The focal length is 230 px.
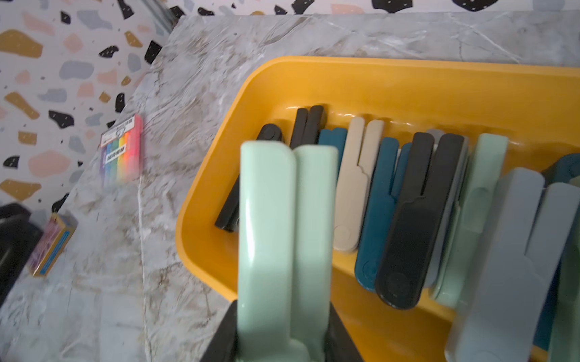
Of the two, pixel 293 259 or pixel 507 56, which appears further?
pixel 507 56

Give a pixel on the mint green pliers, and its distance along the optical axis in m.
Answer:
(277, 245), 0.071 m

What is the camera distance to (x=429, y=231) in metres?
0.176

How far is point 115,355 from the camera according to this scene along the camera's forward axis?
11.36 inches

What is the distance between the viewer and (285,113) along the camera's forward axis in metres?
0.320

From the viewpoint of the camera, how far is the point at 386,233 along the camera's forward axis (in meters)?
0.209

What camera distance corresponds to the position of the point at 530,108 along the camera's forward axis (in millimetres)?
196

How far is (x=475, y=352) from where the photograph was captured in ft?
0.464

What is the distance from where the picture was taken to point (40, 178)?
44.8 centimetres

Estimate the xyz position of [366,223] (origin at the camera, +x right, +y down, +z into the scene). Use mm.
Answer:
(72, 38, 218)

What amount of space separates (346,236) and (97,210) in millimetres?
448

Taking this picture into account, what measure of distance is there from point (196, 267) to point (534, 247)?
25.0 cm

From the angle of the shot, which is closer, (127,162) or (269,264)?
(269,264)

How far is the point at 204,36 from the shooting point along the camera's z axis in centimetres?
47.9

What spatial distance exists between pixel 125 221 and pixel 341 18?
1.534ft

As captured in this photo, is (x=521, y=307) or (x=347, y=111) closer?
(x=521, y=307)

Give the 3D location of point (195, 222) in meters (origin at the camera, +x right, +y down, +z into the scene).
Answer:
(-0.103, 0.042, 0.241)

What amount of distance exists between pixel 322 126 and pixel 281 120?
65 millimetres
